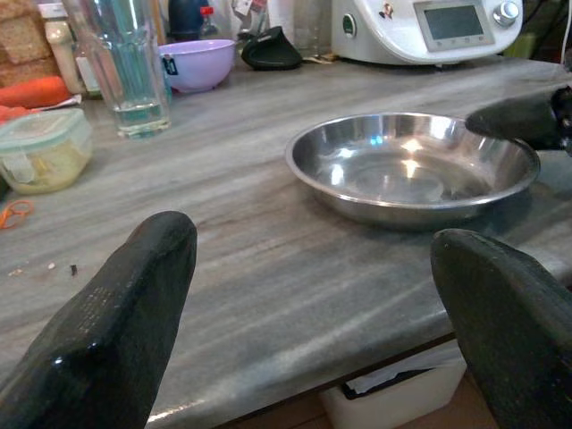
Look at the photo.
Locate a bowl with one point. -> <412, 165>
